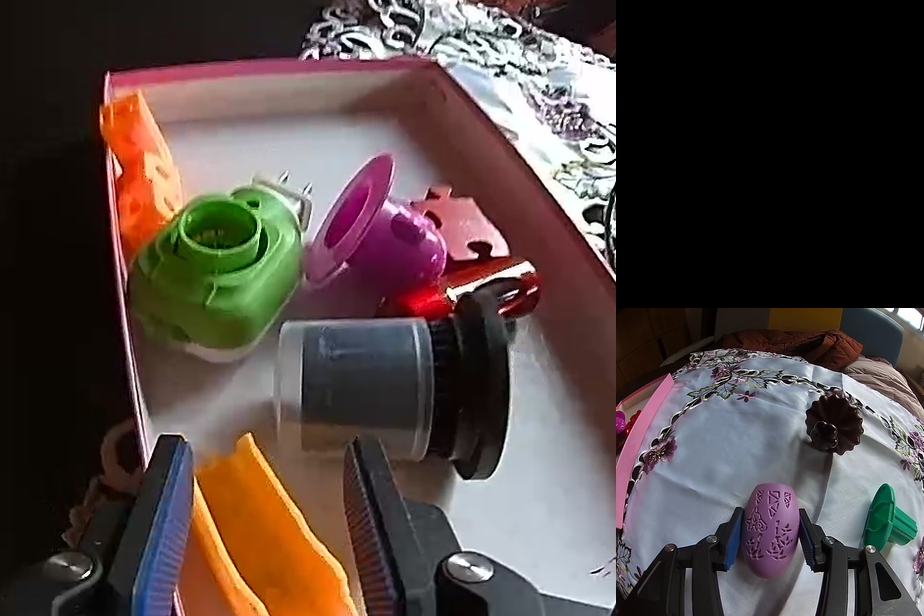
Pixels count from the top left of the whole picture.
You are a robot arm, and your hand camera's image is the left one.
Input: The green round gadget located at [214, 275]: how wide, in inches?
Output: 1.9 in
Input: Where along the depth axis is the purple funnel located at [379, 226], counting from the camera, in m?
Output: 0.216 m
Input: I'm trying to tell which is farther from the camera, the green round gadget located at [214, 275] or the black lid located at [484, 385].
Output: the green round gadget
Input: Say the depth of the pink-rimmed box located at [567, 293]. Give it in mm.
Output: 243 mm
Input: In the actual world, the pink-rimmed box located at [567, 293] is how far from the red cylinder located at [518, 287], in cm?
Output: 3.7 cm
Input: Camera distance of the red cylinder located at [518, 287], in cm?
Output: 22.5 cm
